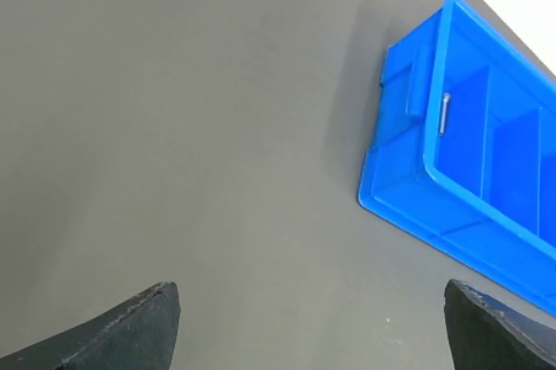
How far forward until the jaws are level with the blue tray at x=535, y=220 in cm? 23.5 centimeters
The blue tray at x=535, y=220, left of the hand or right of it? right
